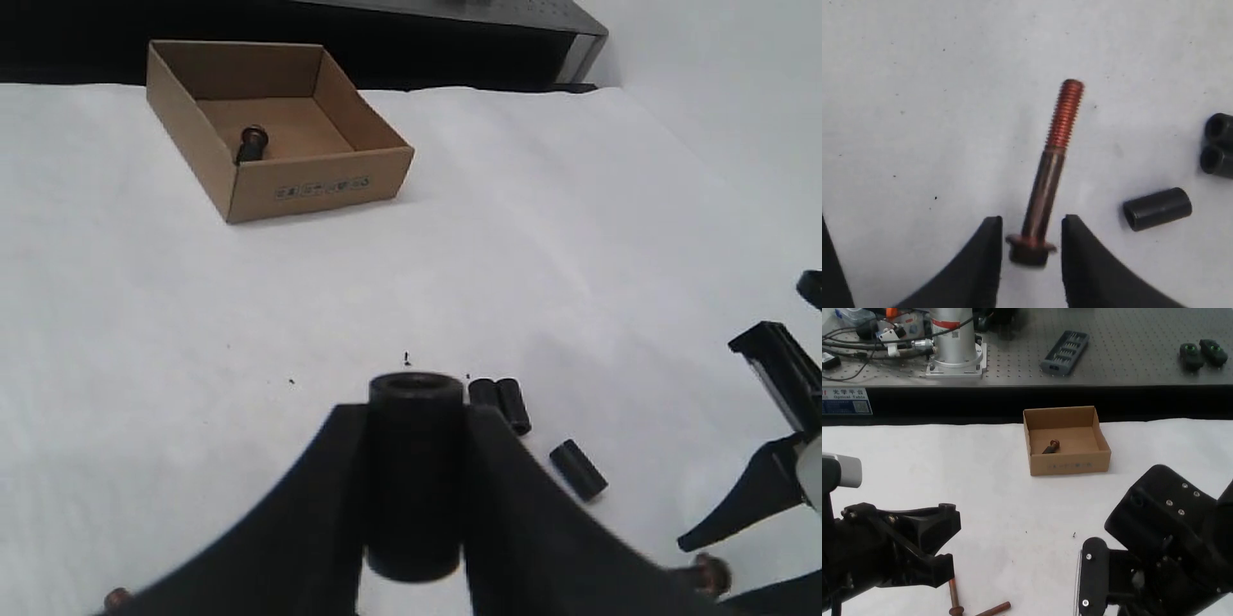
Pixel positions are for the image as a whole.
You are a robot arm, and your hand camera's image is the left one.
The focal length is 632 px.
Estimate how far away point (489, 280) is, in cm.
48.9
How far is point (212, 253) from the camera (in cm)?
40.6
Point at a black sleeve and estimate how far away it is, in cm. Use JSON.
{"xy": [414, 438], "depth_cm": 10.5}
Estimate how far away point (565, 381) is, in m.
0.44
